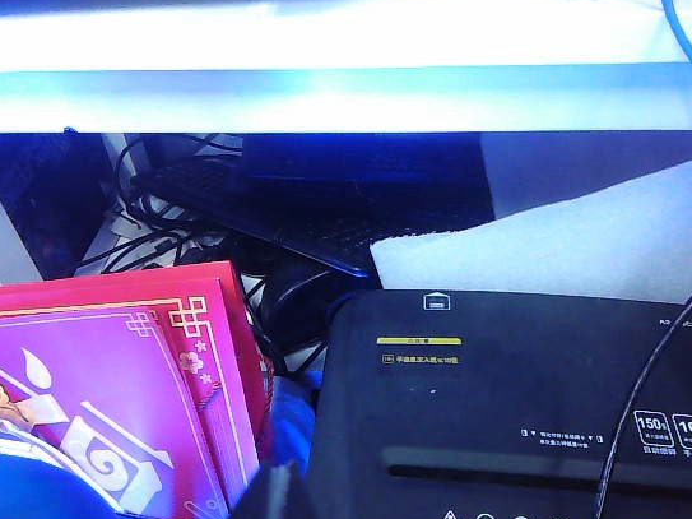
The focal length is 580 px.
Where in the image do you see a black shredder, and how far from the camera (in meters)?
(516, 427), 0.415 meters

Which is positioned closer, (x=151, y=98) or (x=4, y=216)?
(x=151, y=98)

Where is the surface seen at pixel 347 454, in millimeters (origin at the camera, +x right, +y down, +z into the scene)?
(1, 137, 410)

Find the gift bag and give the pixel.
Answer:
(84, 376)

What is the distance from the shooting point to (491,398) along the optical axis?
434mm

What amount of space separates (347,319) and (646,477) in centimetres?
24.5

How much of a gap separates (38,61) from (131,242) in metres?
0.500

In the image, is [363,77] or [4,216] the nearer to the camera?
[363,77]

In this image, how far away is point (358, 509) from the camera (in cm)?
38.1

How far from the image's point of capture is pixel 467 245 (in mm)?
522

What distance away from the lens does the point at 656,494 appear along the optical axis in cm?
37.4

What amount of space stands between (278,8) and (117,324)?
0.859 feet

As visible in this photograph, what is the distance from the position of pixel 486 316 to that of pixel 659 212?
6.30 inches

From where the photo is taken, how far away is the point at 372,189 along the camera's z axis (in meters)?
0.763

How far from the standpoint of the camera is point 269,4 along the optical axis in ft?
1.221

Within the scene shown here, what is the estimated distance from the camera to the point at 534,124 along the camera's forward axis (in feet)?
1.383

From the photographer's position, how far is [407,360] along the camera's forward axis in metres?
0.463

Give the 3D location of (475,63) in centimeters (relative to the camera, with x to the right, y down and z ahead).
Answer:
(8.5, -12.8, 38.0)

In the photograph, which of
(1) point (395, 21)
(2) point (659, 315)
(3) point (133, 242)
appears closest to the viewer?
(1) point (395, 21)
